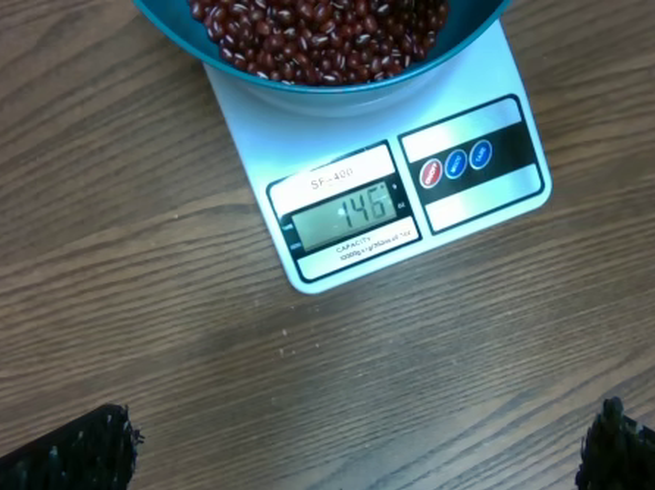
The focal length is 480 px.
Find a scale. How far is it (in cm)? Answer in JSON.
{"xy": [381, 184], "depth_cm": 25.0}
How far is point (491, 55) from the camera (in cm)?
25.0
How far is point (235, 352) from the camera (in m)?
0.267
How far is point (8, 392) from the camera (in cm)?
25.9
